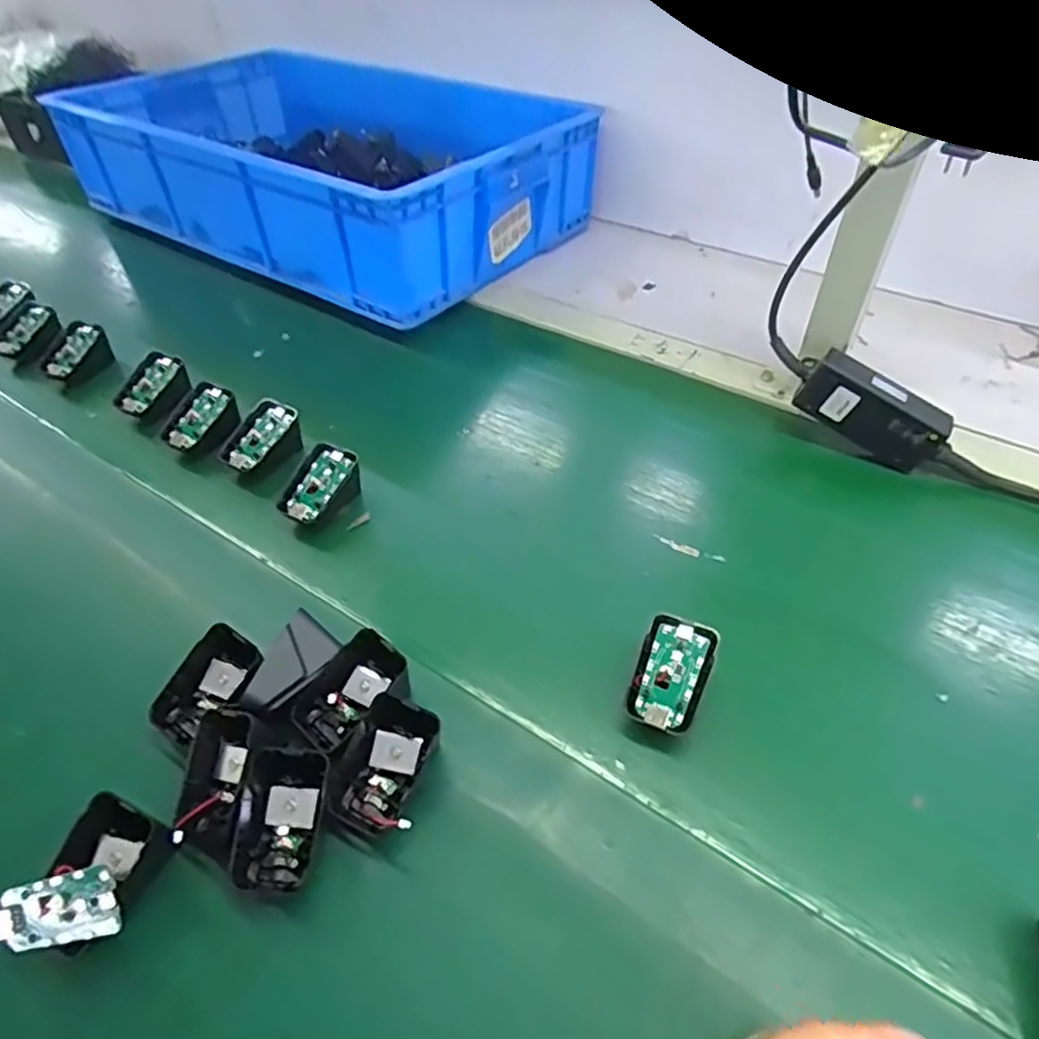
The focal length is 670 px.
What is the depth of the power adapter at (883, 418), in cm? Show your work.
Edge pixels: (808, 375), (938, 453)
Actual span ≈ 12.6 cm
Span in the image = √((938 - 808)² + (453 - 375)²) = 152 px
Depth = focal length · actual span / span in the image = 670 · 12.6 / 152 = 55.5 cm
